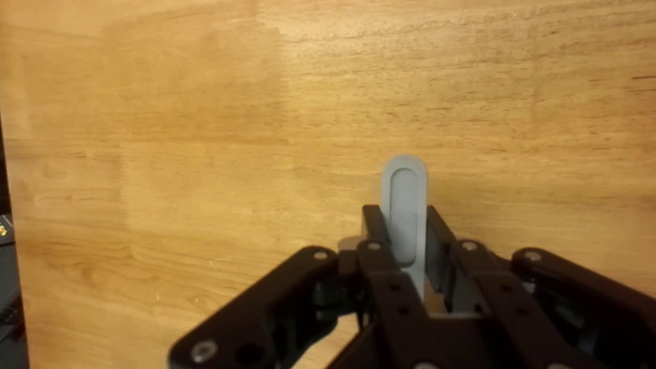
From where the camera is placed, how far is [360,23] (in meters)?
0.226

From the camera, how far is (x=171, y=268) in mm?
307

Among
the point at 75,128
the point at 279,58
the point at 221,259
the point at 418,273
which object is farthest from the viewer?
the point at 75,128

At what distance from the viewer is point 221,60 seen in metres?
0.263

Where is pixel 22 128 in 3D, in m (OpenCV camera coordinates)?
(-0.281, -0.054, 0.345)

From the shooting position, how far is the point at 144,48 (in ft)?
0.934

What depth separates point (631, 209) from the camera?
0.192 metres

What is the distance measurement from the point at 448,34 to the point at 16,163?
0.395 m

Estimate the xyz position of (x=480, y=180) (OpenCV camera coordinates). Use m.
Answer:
(0.086, -0.004, 0.215)

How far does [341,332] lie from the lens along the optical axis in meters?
0.261

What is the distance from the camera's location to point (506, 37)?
200 mm

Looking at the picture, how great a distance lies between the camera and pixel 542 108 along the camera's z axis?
0.654 feet

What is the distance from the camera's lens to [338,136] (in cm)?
24.1

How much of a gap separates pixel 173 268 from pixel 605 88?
31.2 cm

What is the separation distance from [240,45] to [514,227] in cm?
20.8

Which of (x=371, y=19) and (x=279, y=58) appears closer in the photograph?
(x=371, y=19)

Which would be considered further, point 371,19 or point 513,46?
point 371,19

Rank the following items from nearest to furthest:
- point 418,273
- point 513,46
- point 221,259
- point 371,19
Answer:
point 418,273, point 513,46, point 371,19, point 221,259

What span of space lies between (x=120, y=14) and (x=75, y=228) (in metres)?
0.191

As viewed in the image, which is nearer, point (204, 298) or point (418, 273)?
point (418, 273)

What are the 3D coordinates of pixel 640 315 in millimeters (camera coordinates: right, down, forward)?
(77, 32, 93)

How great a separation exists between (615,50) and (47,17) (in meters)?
0.404

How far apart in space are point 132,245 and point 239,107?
0.157m
